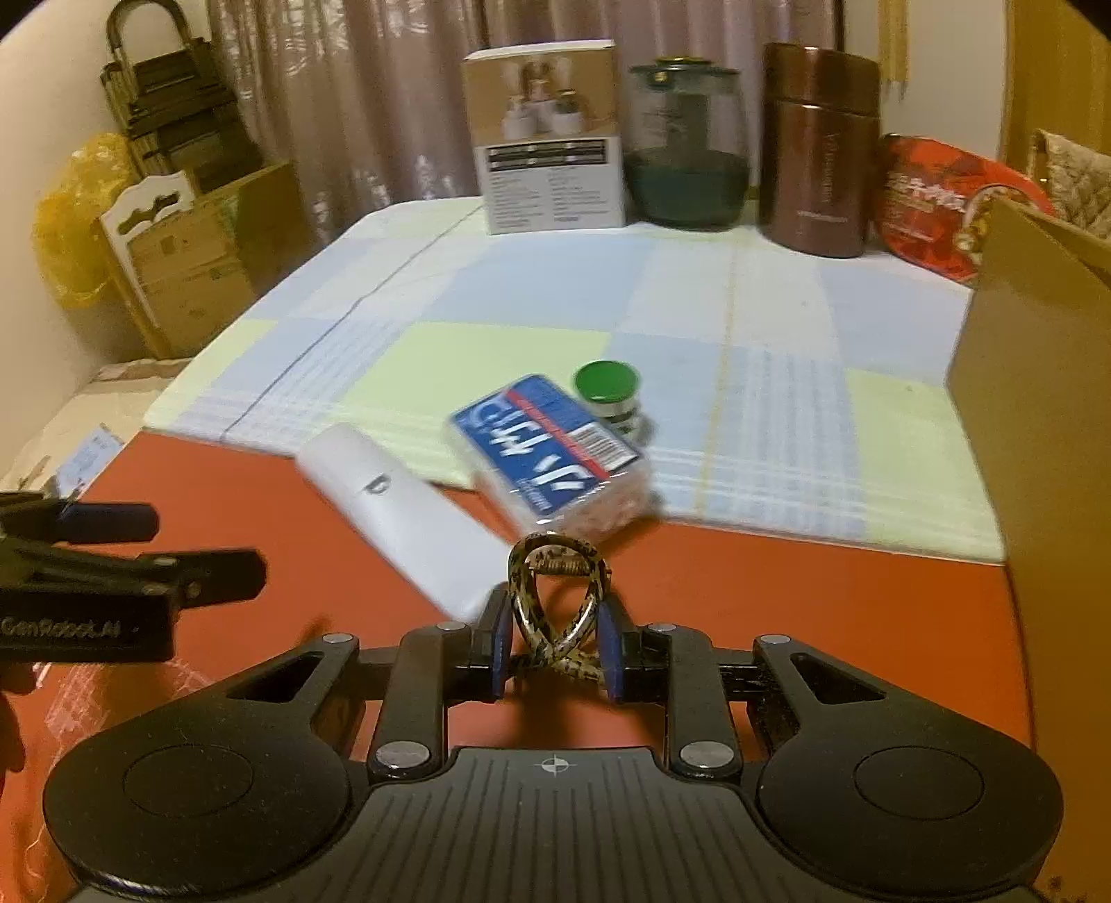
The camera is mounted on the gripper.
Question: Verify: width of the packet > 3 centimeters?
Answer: yes

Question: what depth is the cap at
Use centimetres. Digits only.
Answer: 23.2

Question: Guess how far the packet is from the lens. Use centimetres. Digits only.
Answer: 20.7

